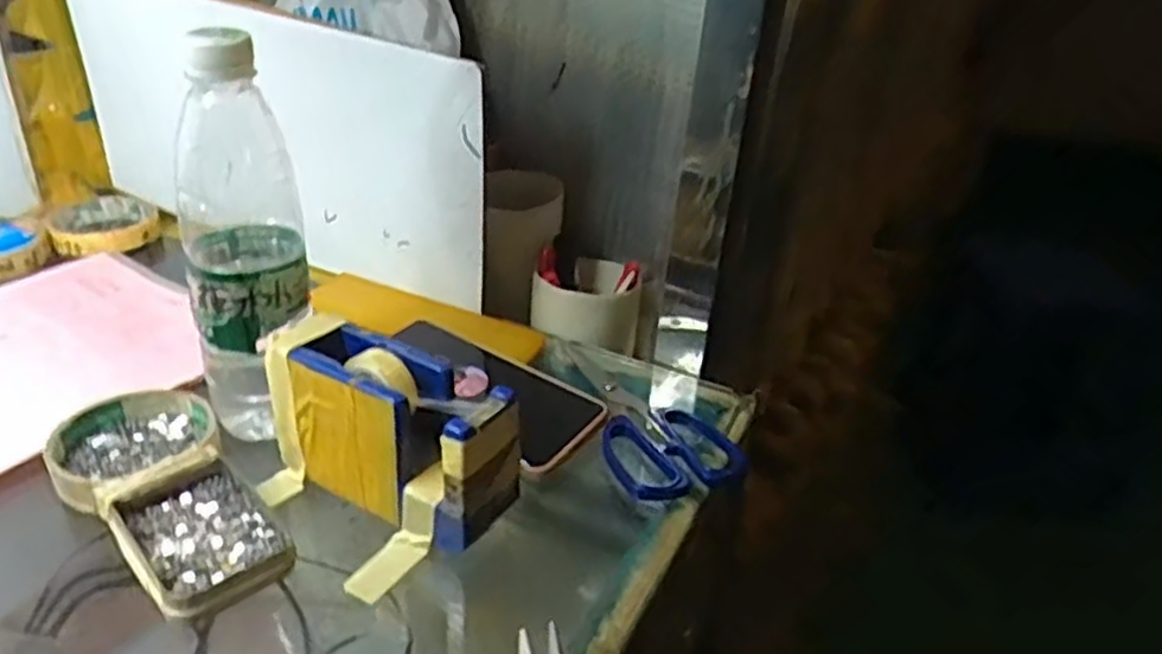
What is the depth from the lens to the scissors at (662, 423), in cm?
52.8
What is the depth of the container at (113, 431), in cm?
45.6
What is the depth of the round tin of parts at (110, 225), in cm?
71.4
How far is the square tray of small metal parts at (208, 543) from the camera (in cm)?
40.4
